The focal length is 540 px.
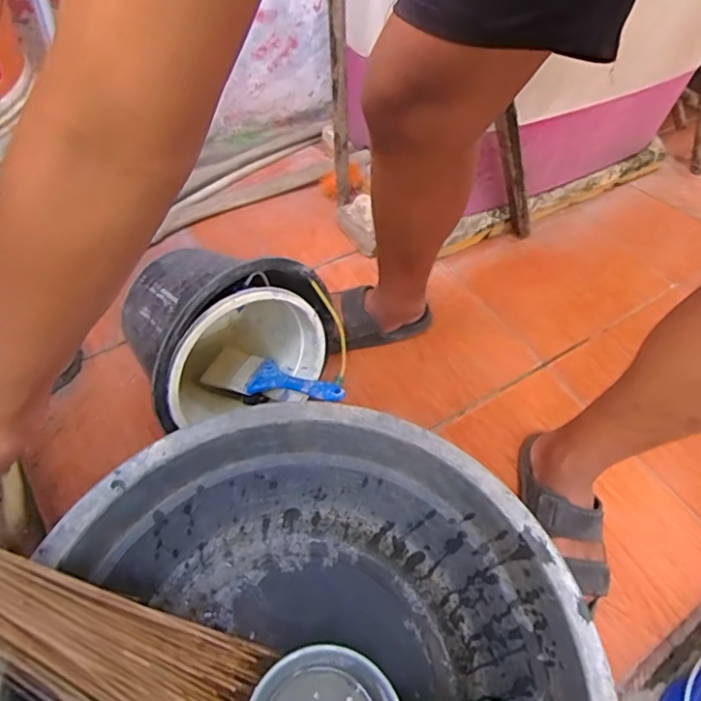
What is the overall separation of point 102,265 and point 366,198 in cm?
79.8

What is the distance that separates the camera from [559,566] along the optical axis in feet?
1.74

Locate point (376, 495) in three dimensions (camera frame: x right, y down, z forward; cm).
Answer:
(3.2, 17.8, 66.8)

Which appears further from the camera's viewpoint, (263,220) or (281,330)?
(263,220)

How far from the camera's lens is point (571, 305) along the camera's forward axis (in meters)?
1.07

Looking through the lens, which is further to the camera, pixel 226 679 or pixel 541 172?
pixel 541 172

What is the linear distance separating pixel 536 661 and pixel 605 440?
266 mm

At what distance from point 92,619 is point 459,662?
1.414 ft

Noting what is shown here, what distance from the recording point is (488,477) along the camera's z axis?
1.902 ft

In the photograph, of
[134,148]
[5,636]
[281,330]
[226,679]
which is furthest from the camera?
[281,330]

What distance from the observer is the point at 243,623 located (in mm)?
669

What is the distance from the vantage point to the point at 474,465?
23.15 inches

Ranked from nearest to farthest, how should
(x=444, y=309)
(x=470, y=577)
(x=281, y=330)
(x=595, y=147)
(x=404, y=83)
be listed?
(x=404, y=83)
(x=470, y=577)
(x=281, y=330)
(x=444, y=309)
(x=595, y=147)

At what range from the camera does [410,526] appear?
66.8 cm

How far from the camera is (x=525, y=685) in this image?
54.2 centimetres

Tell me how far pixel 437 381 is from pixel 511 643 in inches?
17.65

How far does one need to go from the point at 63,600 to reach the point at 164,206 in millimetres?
334

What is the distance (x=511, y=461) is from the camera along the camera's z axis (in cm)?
85.4

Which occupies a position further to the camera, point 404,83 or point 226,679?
point 226,679

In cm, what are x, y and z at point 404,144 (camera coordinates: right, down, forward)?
(5.4, -20.5, 54.3)

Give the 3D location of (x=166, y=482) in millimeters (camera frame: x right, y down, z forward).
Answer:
(-192, 138, 567)

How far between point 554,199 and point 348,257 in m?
0.49

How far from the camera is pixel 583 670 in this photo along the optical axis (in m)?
0.49
